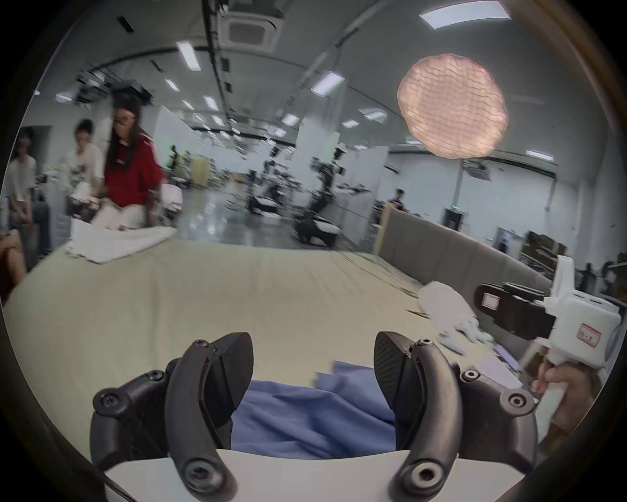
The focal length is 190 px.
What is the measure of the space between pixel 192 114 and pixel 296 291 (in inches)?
320.87

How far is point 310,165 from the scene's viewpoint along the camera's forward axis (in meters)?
5.682

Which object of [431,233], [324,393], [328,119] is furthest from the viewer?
[328,119]

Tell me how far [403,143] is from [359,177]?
5674 mm

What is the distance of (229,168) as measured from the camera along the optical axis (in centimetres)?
614.0

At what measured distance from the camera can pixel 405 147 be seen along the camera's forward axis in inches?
262.18

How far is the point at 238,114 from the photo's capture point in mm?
5513

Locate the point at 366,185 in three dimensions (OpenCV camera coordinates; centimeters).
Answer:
(90.2, -112.1, 295.2)

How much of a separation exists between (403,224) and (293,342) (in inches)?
38.61

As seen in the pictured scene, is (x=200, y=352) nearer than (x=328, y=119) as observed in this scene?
Yes

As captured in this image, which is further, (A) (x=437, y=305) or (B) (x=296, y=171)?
(B) (x=296, y=171)

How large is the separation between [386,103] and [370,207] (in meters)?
5.810

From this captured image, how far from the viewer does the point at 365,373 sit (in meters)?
0.362

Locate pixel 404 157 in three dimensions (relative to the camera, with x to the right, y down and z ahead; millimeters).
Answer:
(4277, -4454, 7365)

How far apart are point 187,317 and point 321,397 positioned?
36.7cm

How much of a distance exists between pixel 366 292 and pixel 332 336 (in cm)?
32.6

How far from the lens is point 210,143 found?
217.20 inches

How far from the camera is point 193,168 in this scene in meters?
5.319

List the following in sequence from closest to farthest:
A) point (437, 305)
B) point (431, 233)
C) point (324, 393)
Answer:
point (324, 393) < point (437, 305) < point (431, 233)

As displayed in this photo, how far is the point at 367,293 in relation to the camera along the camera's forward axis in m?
0.732

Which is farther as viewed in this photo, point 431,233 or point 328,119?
point 328,119

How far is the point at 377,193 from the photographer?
2.674 metres

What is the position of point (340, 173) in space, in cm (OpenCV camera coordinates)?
(38.1, -111.2, 247.0)
